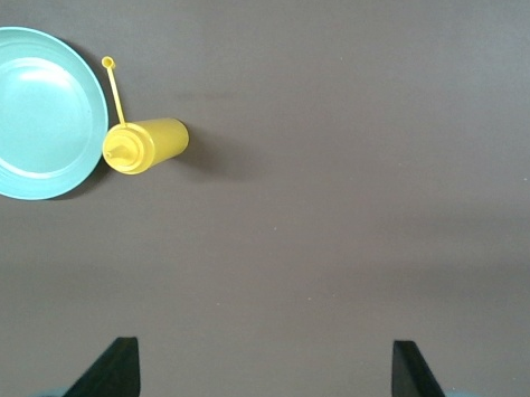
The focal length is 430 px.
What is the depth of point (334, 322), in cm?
57.6
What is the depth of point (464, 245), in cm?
55.8
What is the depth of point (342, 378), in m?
0.593
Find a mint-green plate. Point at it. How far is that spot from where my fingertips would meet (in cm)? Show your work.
Where the fingertips would meet: at (269, 349), depth ≈ 16.4 cm
Mint-green plate: at (22, 116), depth ≈ 51.8 cm
Ahead = object depth − fingertip depth = 51.8 − 16.4 = 35.4 cm
Right of the fingertips ≈ -32.2 cm
Down from the fingertips ≈ -15.1 cm
Distance = √(ahead² + right² + down²) = √(35.4² + (-32.2)² + (-15.1)²) = 50.2 cm
